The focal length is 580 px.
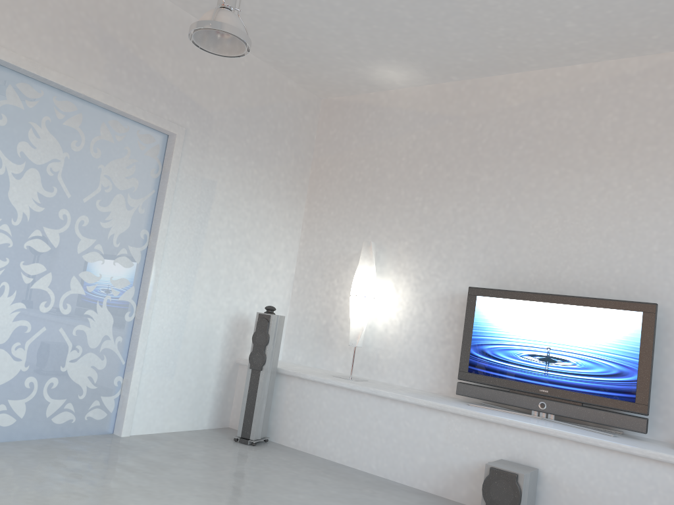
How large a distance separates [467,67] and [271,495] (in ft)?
12.5

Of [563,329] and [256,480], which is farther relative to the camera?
[563,329]

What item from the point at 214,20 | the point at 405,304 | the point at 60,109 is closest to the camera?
the point at 214,20

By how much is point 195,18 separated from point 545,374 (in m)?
4.04

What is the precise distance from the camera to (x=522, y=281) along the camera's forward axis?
15.6 feet

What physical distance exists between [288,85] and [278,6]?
4.56 ft

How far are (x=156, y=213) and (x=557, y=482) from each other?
3586 mm

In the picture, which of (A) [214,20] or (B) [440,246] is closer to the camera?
(A) [214,20]

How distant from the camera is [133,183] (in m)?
4.67

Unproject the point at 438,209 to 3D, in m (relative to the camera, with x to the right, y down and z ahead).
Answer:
(0.93, -0.39, 5.32)

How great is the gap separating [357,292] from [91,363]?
223 centimetres

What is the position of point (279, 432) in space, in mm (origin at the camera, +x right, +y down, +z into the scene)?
(-509, 1591, 5158)

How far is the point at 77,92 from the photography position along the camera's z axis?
13.6ft

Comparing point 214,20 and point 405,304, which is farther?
point 405,304

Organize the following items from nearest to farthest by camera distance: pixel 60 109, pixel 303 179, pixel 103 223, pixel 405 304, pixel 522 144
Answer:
1. pixel 60 109
2. pixel 103 223
3. pixel 522 144
4. pixel 405 304
5. pixel 303 179

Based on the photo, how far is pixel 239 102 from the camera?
5419mm

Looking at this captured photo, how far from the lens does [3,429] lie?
3955 mm

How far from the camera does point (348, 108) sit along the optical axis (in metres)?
6.15

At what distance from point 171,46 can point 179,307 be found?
2.17 metres

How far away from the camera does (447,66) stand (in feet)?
17.0

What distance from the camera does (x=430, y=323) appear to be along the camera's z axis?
5159 millimetres

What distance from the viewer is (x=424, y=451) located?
14.2ft

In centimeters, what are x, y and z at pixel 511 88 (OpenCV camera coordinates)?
(153, -144, 511)
